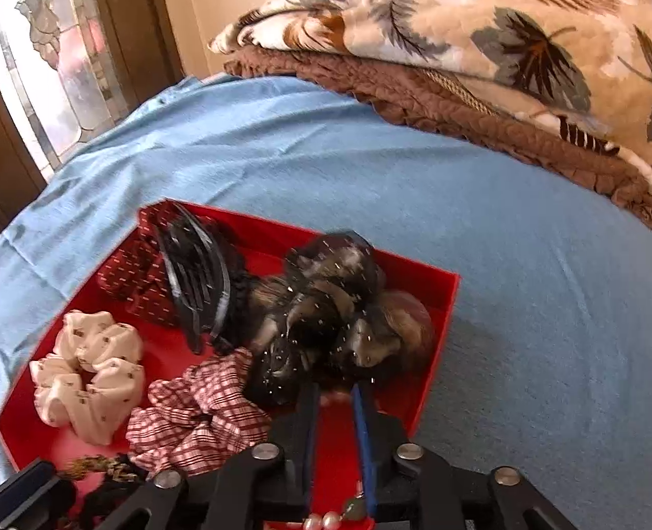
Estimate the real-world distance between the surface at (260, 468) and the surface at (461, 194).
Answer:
roughly 27.9cm
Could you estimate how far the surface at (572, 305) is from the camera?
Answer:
roughly 18.3cm
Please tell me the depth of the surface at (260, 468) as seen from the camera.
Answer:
roughly 6.3cm
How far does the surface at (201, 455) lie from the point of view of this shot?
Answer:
roughly 11.0cm
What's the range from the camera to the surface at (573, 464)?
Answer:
roughly 11.2cm
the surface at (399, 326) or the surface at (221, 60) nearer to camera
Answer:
the surface at (399, 326)
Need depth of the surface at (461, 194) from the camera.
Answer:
roughly 27.4cm
